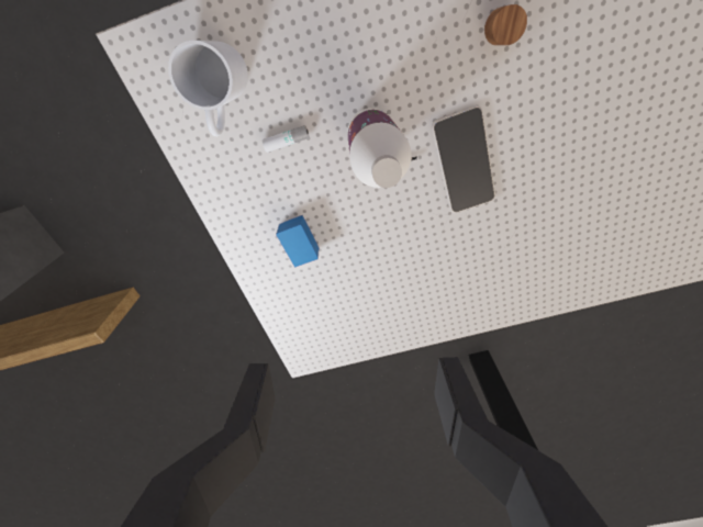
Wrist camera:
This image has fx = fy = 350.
The distance between the lens and the mug located at (208, 77) is 464mm.
Taking depth into account, the cylinder located at (505, 25) and the spot at (176, 270) are 1689mm apart.
The depth at the bottle located at (377, 148) is 368mm.
